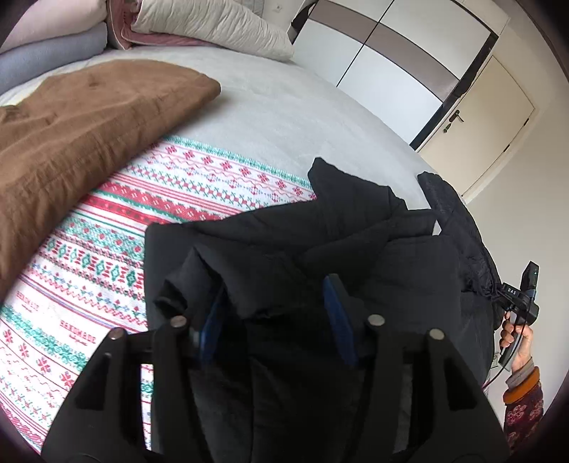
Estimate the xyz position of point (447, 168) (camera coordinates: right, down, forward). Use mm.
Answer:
(2003, -689, 1941)

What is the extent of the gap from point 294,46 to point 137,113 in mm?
2388

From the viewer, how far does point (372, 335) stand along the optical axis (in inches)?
2.58

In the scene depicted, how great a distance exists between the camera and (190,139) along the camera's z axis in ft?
0.936

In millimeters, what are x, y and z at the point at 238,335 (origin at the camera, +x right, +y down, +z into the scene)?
(-27, 74, 134)

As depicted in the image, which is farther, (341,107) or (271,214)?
(341,107)

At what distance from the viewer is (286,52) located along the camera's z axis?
94.3 centimetres

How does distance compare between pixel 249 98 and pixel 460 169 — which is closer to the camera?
pixel 249 98

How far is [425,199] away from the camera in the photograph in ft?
2.001

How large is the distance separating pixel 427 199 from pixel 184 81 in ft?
2.475

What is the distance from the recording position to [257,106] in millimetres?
453

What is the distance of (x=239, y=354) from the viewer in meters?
0.128

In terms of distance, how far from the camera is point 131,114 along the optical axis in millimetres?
209

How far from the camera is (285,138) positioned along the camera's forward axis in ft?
1.317

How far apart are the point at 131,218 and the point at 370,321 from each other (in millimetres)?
214

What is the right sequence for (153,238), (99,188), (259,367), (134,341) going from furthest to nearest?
1. (99,188)
2. (153,238)
3. (259,367)
4. (134,341)

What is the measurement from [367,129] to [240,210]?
753 mm

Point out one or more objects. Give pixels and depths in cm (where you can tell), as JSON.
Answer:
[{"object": "black jacket", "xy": [356, 249]}, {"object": "collar", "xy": [341, 185], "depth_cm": 30.5}, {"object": "patterned bed cover", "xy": [107, 256], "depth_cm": 15.0}, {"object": "folded brown garment", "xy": [78, 121]}]
